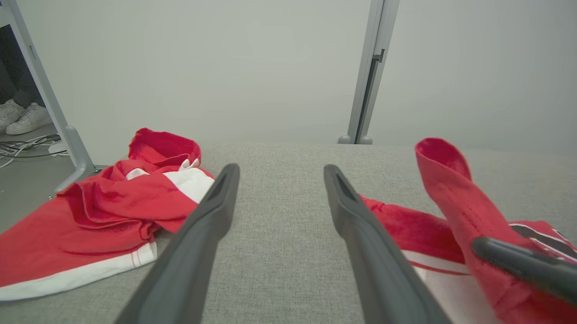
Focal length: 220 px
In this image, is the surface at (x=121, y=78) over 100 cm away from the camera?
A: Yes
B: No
B
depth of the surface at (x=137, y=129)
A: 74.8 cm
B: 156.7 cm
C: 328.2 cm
A
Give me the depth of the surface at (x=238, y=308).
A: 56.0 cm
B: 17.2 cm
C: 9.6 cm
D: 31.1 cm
B
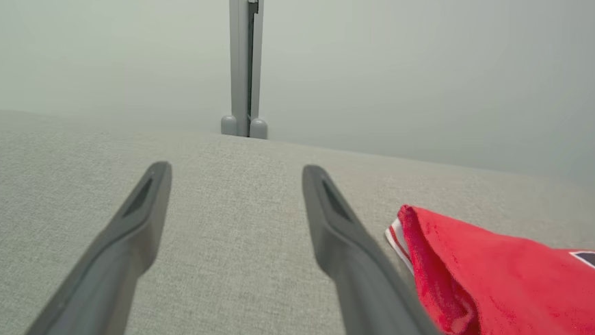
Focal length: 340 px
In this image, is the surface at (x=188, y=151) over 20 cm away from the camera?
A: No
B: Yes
B
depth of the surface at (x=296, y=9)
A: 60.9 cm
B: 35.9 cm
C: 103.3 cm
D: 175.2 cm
A
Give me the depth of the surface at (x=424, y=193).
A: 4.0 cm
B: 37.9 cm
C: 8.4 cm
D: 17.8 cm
B
